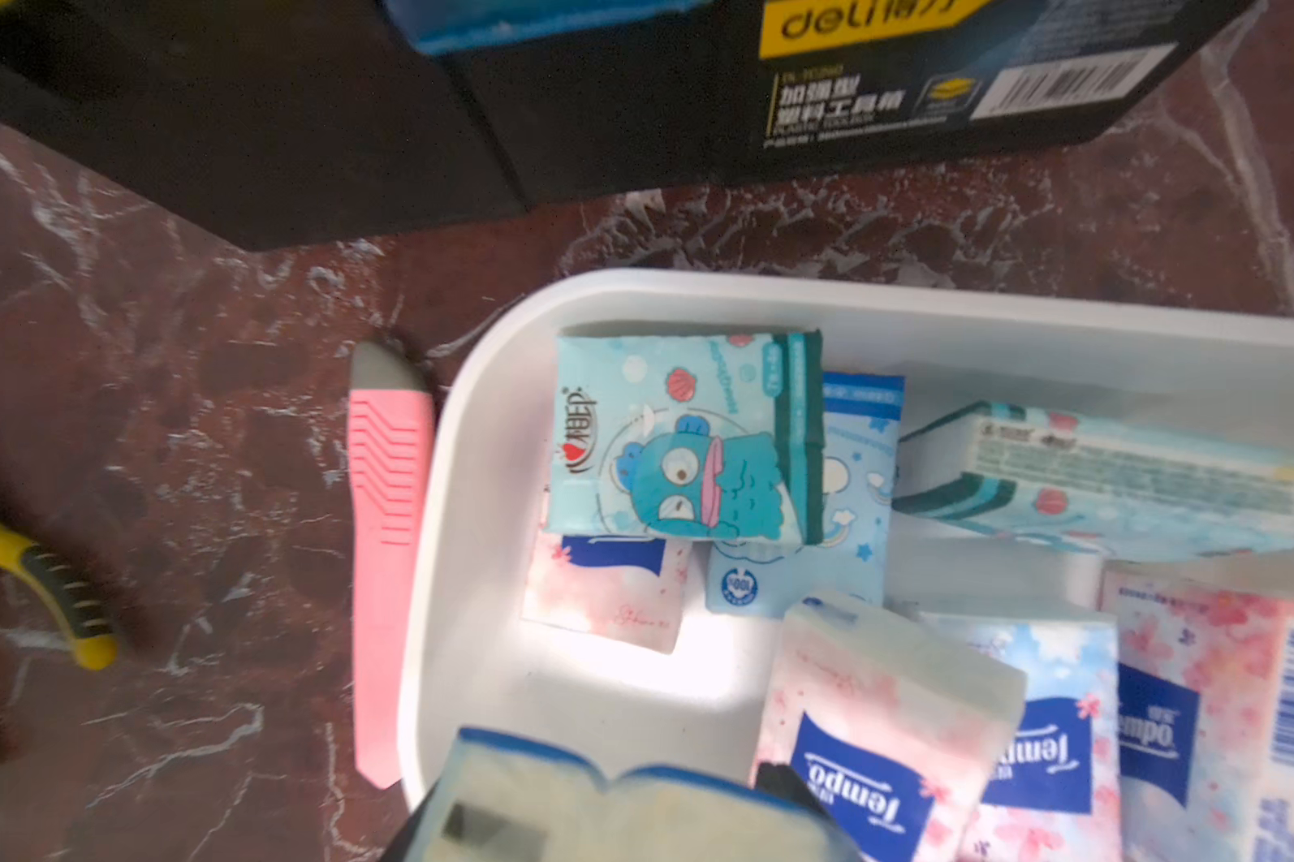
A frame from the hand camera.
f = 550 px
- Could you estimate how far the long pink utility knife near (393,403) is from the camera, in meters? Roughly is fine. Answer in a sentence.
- The z-distance from the camera to the long pink utility knife near (393,403) is 0.21 m.
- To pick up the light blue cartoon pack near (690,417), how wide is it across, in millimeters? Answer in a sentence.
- To fit around the light blue cartoon pack near (690,417), the fingers should spread 50 mm.
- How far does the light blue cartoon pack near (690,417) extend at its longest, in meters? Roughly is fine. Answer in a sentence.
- The real-world length of the light blue cartoon pack near (690,417) comes to approximately 0.07 m.
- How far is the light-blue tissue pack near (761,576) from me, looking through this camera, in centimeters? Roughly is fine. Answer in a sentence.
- The camera sees the light-blue tissue pack near (761,576) at a depth of 17 cm.
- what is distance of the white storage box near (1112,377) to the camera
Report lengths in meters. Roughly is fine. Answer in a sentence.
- From the viewpoint of this photo, the white storage box near (1112,377) is 0.14 m away.
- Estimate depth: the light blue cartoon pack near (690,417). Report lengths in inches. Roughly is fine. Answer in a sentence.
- Seen from the camera, the light blue cartoon pack near (690,417) lies at a depth of 6 in.
